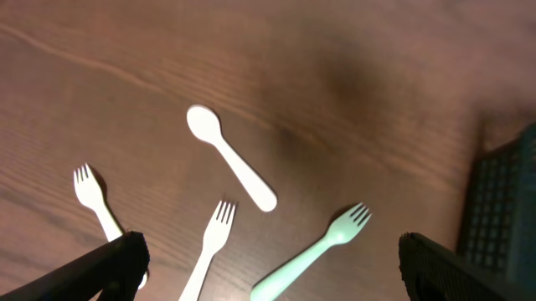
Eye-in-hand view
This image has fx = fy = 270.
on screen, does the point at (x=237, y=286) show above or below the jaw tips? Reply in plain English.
In the 2D image, the point at (x=237, y=286) is below the jaw tips.
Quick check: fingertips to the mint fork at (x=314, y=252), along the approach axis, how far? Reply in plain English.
For the fingertips to be even with the mint fork at (x=314, y=252), the arm must advance 5.6 in.
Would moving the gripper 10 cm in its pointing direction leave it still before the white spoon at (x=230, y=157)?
yes
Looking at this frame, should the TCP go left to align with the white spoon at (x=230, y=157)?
yes
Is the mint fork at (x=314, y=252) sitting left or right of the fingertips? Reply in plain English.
The mint fork at (x=314, y=252) is positioned to the gripper's right.
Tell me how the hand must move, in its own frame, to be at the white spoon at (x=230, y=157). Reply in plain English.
In the tool frame, the offset from the fingertips to the white spoon at (x=230, y=157) is 1.8 in left, 3.0 in down and 8.5 in forward.
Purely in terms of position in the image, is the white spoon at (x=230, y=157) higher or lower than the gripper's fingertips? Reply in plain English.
In the image, the white spoon at (x=230, y=157) appears higher than the gripper's fingertips.
